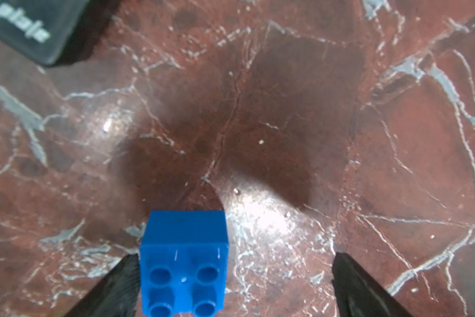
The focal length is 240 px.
Grasp planning: width of the blue brick? -> 30 mm
